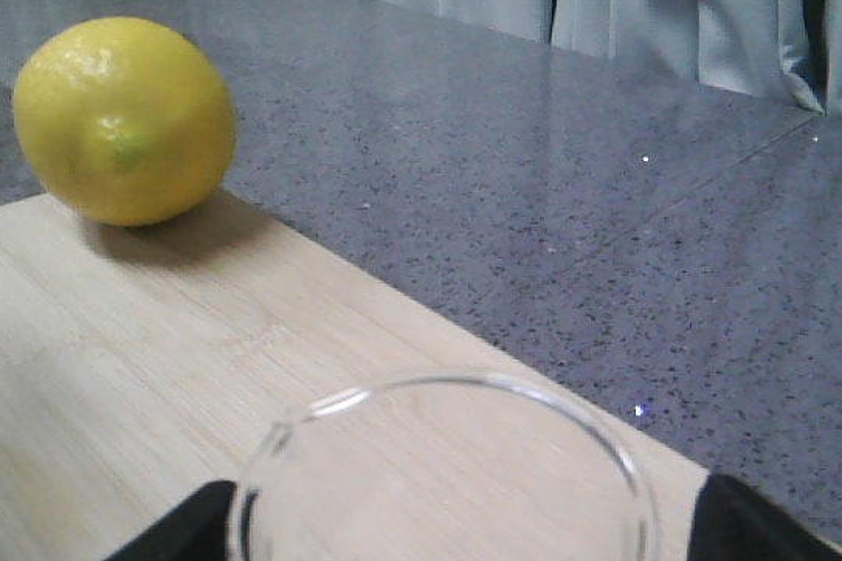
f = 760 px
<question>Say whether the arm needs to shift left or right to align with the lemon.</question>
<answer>Pretty sure it's left.</answer>
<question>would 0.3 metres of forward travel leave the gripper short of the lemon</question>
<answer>no</answer>
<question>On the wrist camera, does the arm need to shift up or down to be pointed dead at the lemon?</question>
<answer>Up, in its own frame.</answer>
